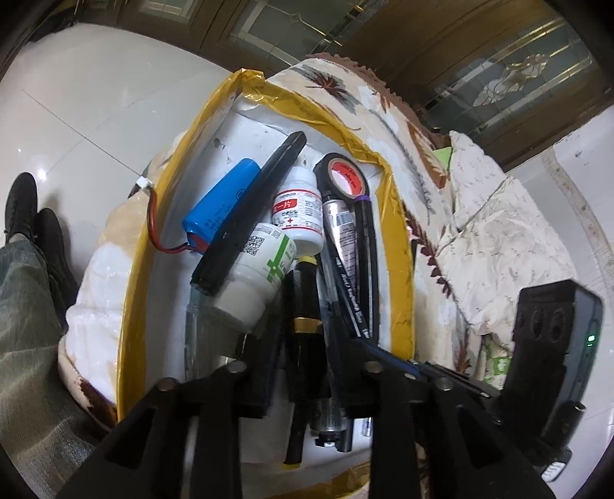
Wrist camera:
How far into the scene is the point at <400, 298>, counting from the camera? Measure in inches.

It's about 7.4 inches away.

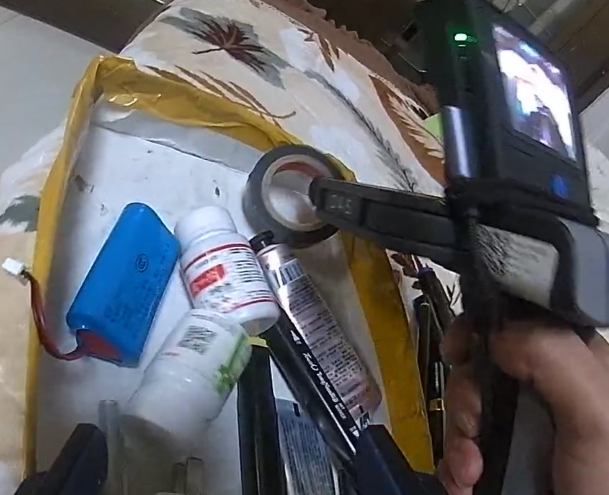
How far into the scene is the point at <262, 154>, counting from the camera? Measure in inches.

It's about 10.9 inches away.

